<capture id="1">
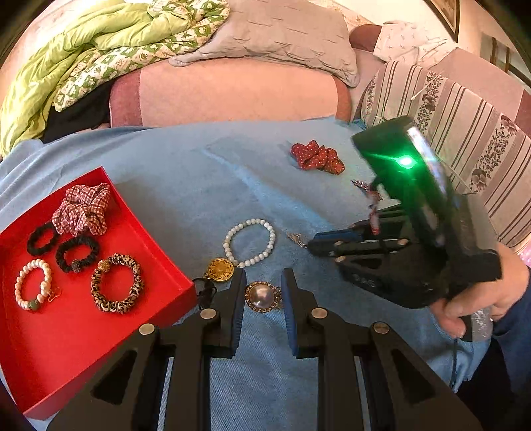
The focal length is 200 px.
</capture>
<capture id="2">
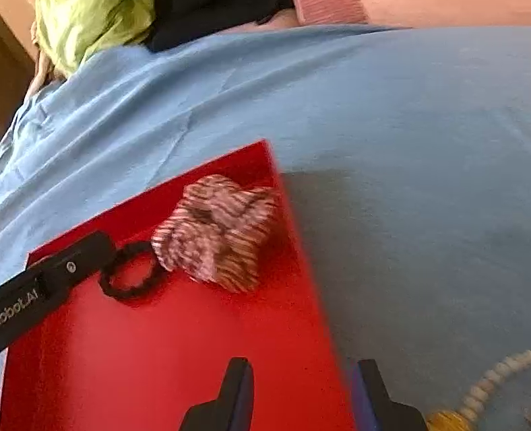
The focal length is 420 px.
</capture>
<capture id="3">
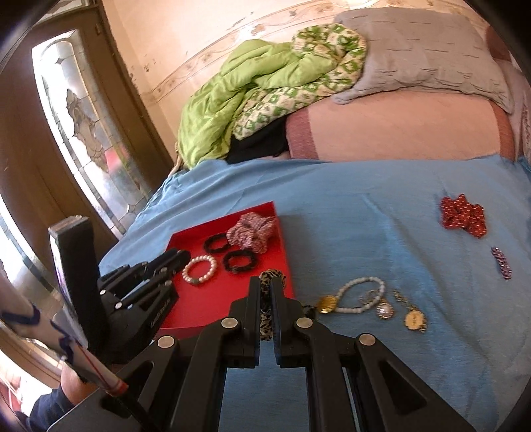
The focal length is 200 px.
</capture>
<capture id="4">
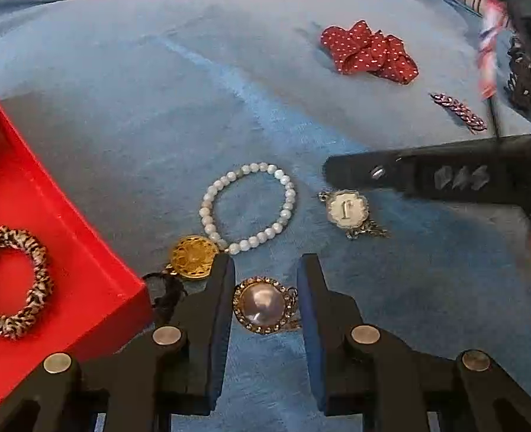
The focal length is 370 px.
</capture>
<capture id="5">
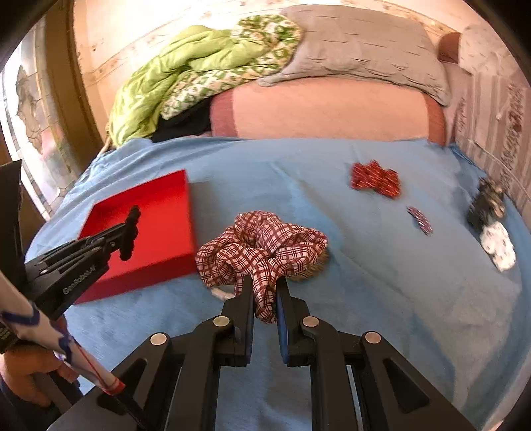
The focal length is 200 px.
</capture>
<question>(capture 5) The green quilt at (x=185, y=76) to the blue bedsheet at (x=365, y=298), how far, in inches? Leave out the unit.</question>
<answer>32.3</answer>
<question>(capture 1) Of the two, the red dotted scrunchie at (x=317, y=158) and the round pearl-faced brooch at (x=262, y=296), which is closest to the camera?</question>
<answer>round pearl-faced brooch</answer>
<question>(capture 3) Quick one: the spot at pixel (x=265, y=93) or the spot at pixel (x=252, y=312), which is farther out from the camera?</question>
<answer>spot at pixel (x=265, y=93)</answer>
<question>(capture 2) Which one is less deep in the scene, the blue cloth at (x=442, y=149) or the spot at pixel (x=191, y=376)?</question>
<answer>spot at pixel (x=191, y=376)</answer>
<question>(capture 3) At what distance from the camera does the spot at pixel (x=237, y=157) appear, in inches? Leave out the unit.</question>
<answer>27.7</answer>
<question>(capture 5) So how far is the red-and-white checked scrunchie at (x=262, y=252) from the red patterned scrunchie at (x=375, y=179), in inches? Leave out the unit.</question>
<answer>10.3</answer>
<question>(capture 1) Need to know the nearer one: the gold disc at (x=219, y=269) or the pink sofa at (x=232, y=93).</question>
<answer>gold disc</answer>
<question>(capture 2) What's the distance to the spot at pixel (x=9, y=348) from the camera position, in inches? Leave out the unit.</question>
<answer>10.4</answer>
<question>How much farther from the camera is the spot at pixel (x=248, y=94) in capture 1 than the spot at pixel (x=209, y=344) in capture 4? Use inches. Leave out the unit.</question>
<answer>16.0</answer>
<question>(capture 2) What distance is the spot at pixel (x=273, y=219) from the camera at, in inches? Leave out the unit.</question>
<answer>10.2</answer>
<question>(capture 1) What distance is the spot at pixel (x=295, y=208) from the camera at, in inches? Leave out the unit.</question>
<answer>10.2</answer>
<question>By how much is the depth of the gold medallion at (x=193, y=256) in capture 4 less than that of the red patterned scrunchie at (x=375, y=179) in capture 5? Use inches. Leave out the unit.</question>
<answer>4.1</answer>
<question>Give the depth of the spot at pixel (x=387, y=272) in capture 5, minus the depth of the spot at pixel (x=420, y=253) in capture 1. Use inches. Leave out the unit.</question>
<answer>4.3</answer>
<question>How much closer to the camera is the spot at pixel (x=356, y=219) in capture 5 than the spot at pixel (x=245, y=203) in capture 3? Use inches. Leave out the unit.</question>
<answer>8.9</answer>
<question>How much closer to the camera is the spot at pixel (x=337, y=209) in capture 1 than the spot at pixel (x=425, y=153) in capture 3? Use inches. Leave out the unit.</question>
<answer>4.4</answer>
